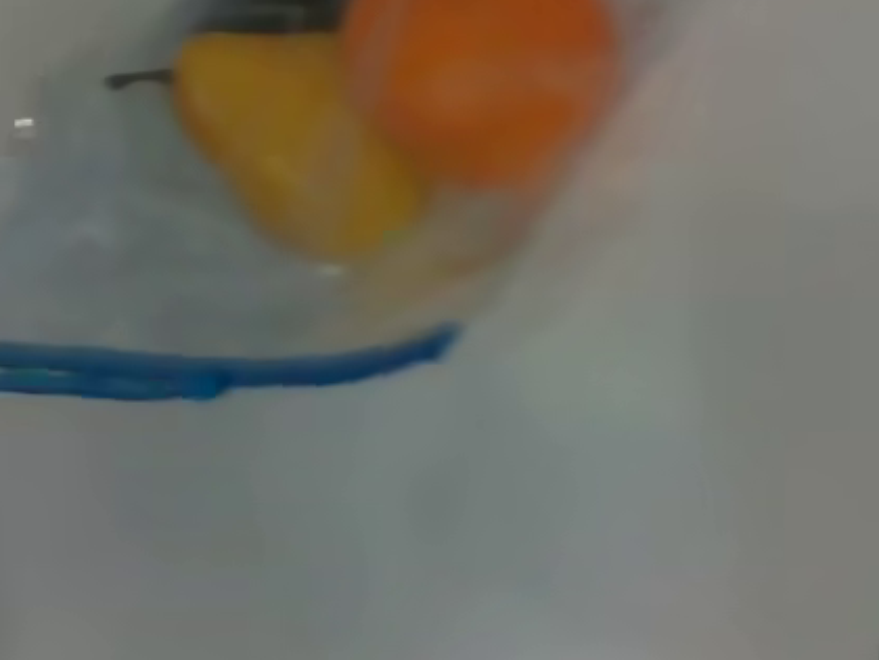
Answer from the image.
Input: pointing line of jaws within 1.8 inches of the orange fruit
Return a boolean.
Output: True
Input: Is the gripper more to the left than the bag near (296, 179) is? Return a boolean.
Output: False
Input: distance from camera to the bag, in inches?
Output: 14.5 inches.
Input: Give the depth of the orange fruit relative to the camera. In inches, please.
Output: 12.8 inches.
